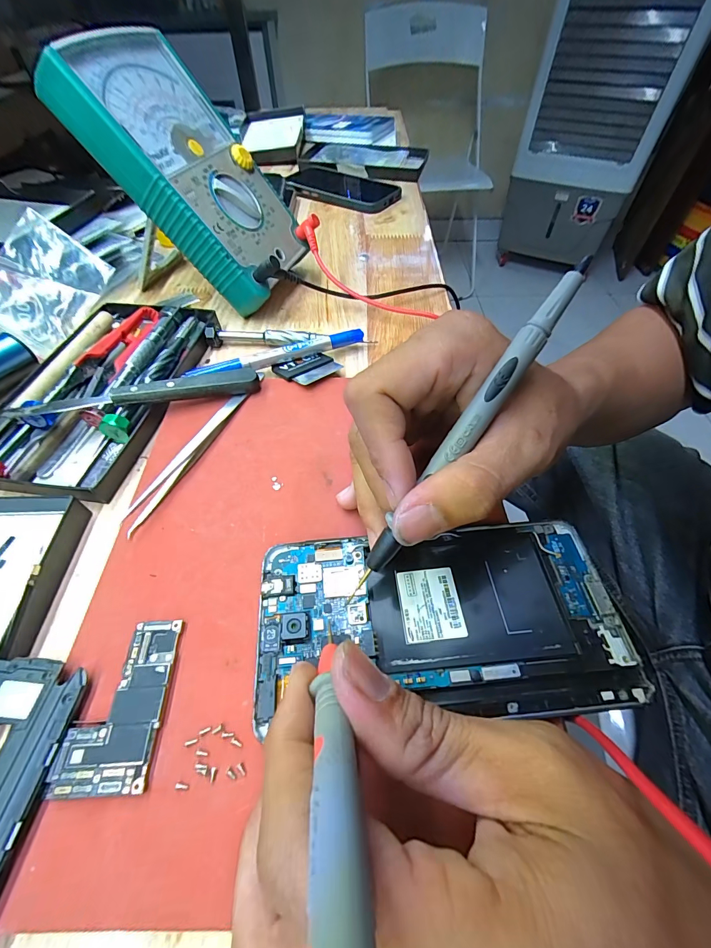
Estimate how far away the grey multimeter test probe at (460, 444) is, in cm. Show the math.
Endpoints: (591, 256), (355, 591)
Actual span ≈ 15.5 cm
Span in pixels = sqrt((591 - 355)^2 + (591 - 256)^2) = 410 px
Focal length ≈ 370 px
Depth = focal length * actual span / span in pixels = 370 * 15.5 / 410 = 14.0 cm
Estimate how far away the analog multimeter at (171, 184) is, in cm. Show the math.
Endpoints: (70, 35), (286, 268)
Actual span ≈ 24.0 cm
Span in pixels = sqrt((286 - 70)^2 + (268 - 35)^2) = 318 px
Depth = focal length * actual span / span in pixels = 370 * 24.0 / 318 = 27.9 cm
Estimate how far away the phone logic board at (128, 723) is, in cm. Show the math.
Endpoints: (140, 623), (99, 798)
Actual span ≈ 6.9 cm
Span in pixels = sqrt((140 - 99)^2 + (798 - 623)^2) = 180 px
Depth = focal length * actual span / span in pixels = 370 * 6.9 / 180 = 14.2 cm
